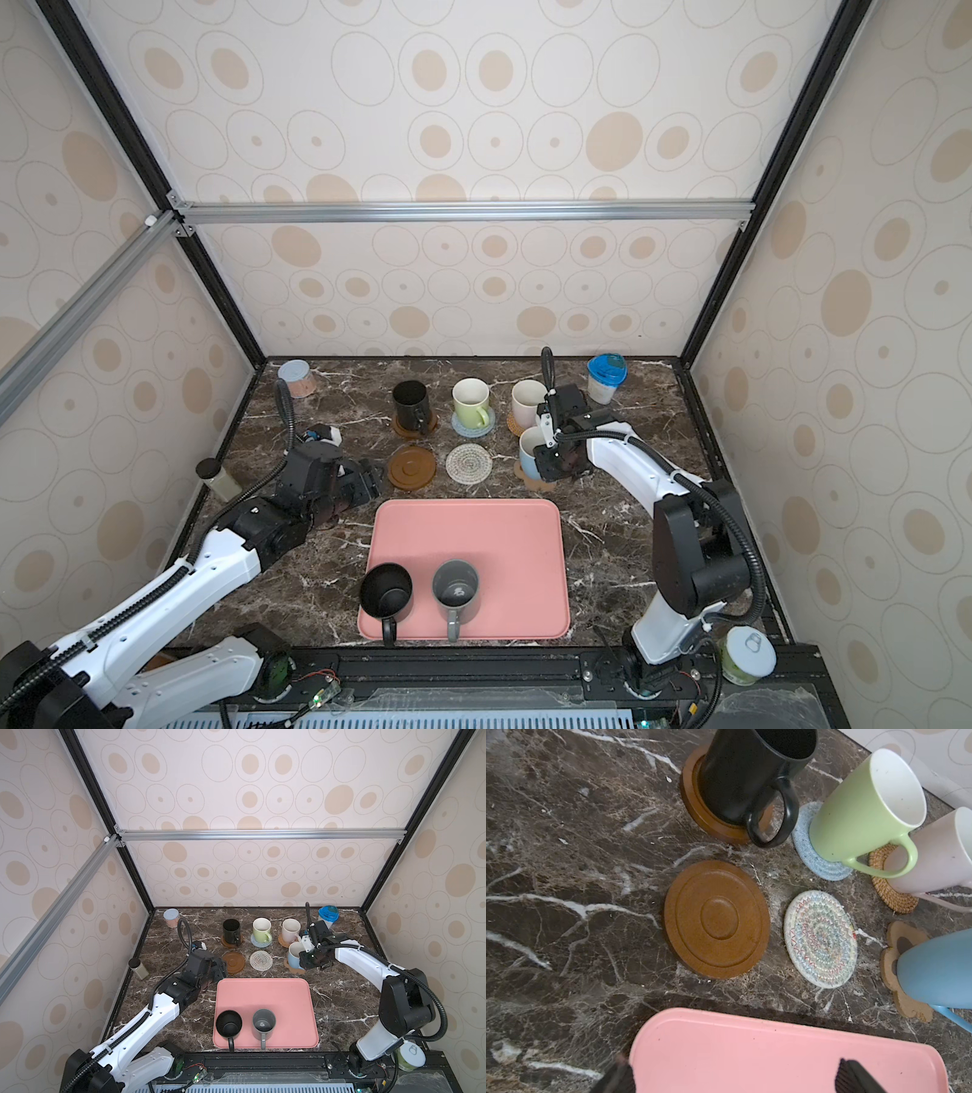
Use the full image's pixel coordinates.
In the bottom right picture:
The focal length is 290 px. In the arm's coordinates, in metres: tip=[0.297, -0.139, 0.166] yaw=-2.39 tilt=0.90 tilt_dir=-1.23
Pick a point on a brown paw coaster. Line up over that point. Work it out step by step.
Brown paw coaster: at (890, 966)
Spot straight below the gripper: (646, 1046)
Error right in the picture ≈ 0.297 m
Error up in the picture ≈ 0.081 m
Picture right, in the arm's axes = (cos(yaw), sin(yaw)) = (cos(-2.39), sin(-2.39)) = (-0.731, -0.683)
Picture up, in the arm's axes = (-sin(yaw), cos(yaw)) = (0.683, -0.731)
Move = error right × picture right + error up × picture up = 0.297 × (-0.731, -0.683) + 0.081 × (0.683, -0.731) = (-0.162, -0.262) m
New position = tip + move = (0.297, -0.139) + (-0.162, -0.262) = (0.135, -0.401) m
Distance to move = √((-0.162)² + (-0.262)²) = 0.308 m
Lined up before the move (within 0.02 m)? 0.308 ≥ 0.02, so no
